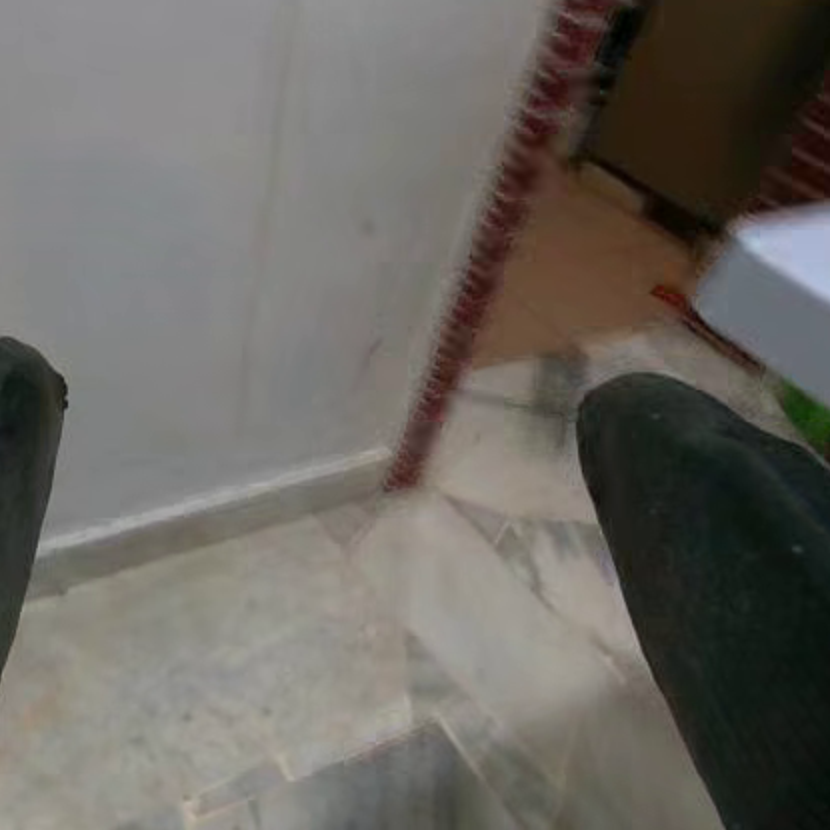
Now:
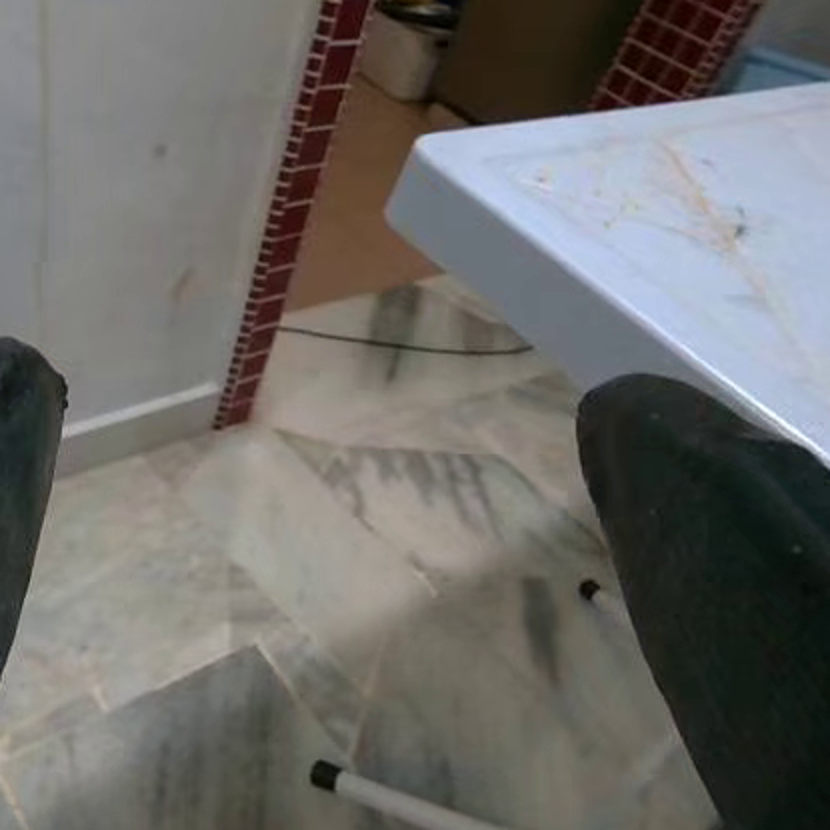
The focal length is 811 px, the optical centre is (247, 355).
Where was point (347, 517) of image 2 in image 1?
[523, 591]
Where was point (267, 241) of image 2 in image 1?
[453, 307]
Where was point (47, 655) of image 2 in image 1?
[231, 715]
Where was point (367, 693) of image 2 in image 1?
[559, 785]
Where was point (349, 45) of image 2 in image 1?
[555, 117]
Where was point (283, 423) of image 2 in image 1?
[452, 488]
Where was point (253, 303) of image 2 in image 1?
[432, 368]
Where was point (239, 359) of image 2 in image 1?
[412, 422]
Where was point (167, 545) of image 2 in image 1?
[343, 610]
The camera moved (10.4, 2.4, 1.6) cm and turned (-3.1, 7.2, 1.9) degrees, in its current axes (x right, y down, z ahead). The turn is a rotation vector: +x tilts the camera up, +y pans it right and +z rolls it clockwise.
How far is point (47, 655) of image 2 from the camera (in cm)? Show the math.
In image 1: (231, 715)
Lens distortion: small
With the camera's turn undone = (231, 715) rotated by (3.1, -7.2, -1.9) degrees = (141, 669)
Parallax in x = 141 - 47 = 94 px
Pixels from centre = 141 - 247 = -106 px
Depth = (focal length * move right - pixels from centre * move ahead) / parallax = (811 * 10.4 - (-106) * 1.6) / 94 = (8434.4 - (-169.6)) / 94 = 8604 / 94 = 91.5 cm
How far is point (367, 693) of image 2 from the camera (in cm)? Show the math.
In image 1: (559, 785)
Lens distortion: small
With the camera's turn undone = (559, 785) rotated by (3.1, -7.2, -1.9) degrees = (453, 707)
Parallax in x = 453 - 367 = 86 px
Pixels from centre = 453 - 247 = 206 px
Depth = (focal length * move right - pixels from centre * move ahead) / parallax = (811 * 10.4 - 206 * 1.6) / 86 = (8434.4 - 329.6) / 86 = 8104.8 / 86 = 94.2 cm
